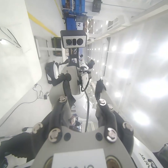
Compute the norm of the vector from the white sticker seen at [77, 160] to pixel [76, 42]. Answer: approx. 21.9 cm
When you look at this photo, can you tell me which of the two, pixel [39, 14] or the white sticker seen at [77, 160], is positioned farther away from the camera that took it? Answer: pixel [39, 14]
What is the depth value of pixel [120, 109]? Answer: approx. 554.9 cm
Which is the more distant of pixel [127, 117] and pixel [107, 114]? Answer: pixel [127, 117]
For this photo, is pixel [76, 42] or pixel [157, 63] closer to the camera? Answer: pixel [76, 42]
